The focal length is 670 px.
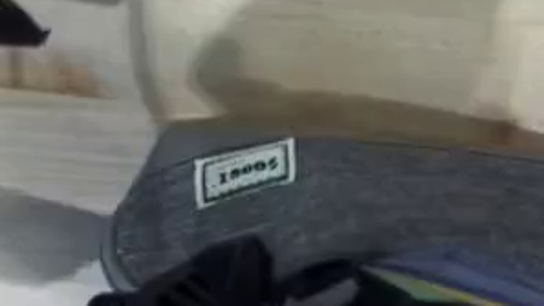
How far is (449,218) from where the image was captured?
20.1 centimetres

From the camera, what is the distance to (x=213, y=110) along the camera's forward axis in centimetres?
27.5

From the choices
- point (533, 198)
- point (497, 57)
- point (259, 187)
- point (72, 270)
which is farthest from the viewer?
point (72, 270)

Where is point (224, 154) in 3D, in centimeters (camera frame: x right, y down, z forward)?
(-1.7, 0.1, 24.2)

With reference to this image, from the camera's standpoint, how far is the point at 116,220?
24.1 centimetres

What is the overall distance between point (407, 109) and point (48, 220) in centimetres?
16.5

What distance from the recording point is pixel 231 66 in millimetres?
268

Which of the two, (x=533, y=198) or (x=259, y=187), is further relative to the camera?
(x=259, y=187)

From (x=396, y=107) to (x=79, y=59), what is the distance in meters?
0.128

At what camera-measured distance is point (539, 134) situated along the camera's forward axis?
26.2 centimetres

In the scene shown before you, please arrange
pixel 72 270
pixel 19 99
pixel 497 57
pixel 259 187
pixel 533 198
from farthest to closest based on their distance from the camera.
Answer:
pixel 72 270
pixel 19 99
pixel 497 57
pixel 259 187
pixel 533 198

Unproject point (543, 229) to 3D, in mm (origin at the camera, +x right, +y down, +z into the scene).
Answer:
(79, 23, 194)

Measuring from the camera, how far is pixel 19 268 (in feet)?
1.021

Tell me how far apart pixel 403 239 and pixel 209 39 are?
11.3 cm

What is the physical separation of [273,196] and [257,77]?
0.200ft

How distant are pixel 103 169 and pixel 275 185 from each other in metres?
0.095

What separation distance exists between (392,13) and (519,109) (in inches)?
2.41

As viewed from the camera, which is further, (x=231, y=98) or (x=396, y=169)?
(x=231, y=98)

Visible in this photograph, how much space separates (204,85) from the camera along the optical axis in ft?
0.891

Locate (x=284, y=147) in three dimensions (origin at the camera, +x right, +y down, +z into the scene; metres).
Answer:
(0.004, -0.002, 0.238)

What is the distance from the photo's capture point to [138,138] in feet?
0.926

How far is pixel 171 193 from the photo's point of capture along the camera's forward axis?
0.784ft

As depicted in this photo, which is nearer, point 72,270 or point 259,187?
point 259,187
